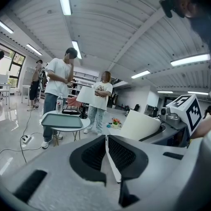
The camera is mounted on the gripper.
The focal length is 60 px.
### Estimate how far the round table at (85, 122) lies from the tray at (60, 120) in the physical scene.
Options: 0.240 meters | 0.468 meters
0.240 meters

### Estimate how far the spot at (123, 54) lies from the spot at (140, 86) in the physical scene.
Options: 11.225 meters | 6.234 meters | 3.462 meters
3.462 meters

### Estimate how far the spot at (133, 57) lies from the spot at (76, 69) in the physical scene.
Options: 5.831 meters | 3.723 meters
3.723 meters

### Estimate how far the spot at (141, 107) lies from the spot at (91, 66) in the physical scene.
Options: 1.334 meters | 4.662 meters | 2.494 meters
4.662 meters

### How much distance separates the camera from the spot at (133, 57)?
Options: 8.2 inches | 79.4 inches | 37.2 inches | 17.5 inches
79.4 inches

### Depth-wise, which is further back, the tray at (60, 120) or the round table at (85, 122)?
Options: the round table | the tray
the round table

